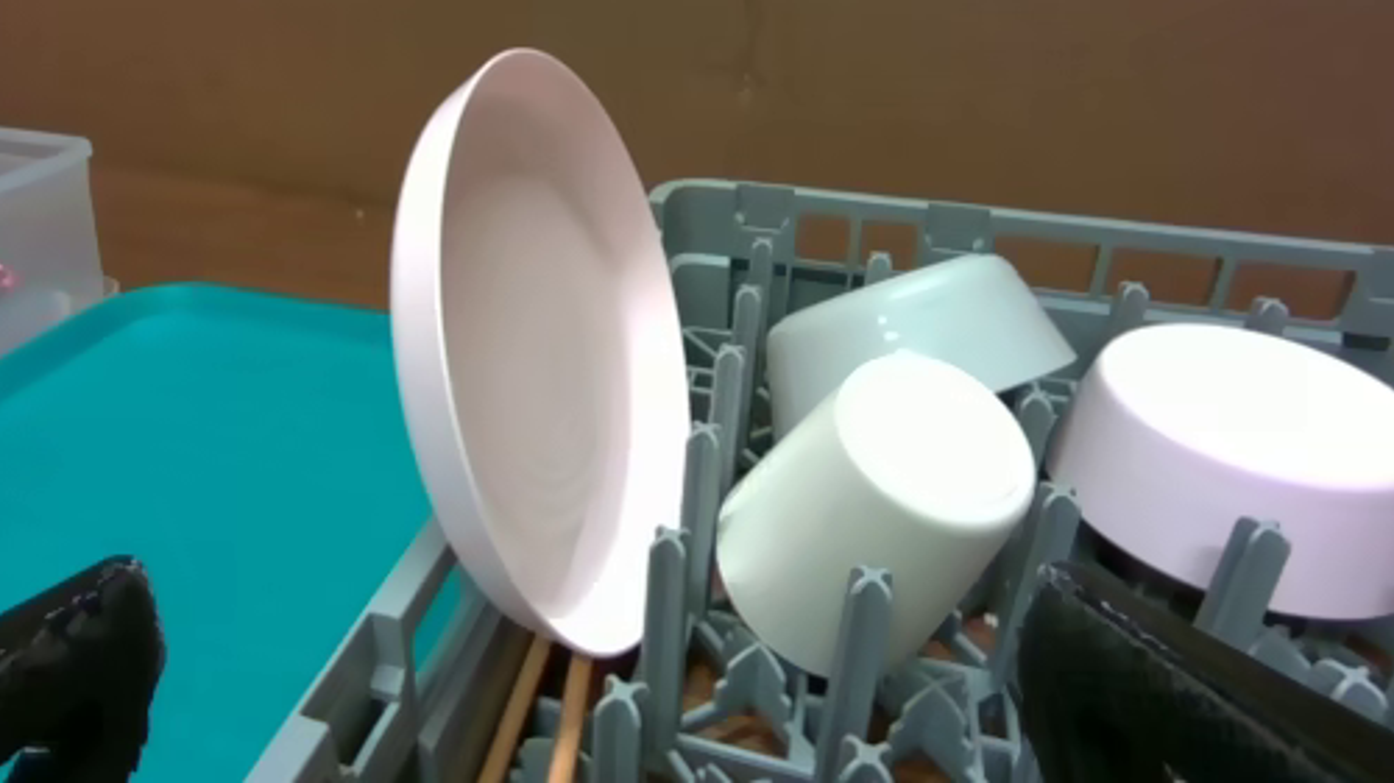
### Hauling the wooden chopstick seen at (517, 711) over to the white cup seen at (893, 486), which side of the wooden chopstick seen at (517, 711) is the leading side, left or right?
Right

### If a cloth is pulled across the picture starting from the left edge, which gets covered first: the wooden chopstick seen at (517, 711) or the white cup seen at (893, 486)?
The wooden chopstick

